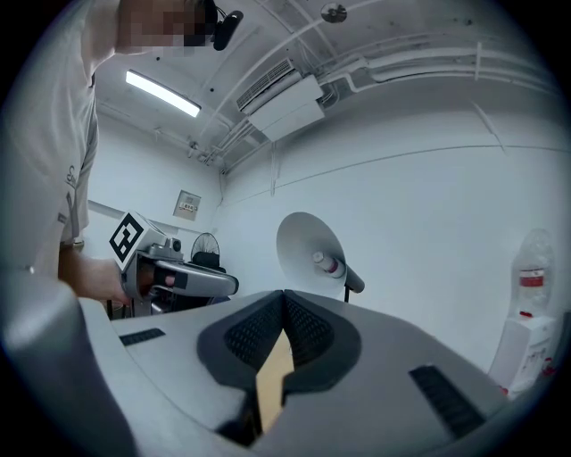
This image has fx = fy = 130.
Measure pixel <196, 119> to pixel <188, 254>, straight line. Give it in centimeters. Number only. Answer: 250.1
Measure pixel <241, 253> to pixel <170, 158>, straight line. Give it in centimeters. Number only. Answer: 242.4
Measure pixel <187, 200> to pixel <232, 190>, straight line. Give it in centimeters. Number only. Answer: 95.2
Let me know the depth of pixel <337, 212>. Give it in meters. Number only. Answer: 1.155
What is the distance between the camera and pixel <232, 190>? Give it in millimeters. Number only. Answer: 2638
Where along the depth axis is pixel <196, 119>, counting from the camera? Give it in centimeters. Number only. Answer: 165.6
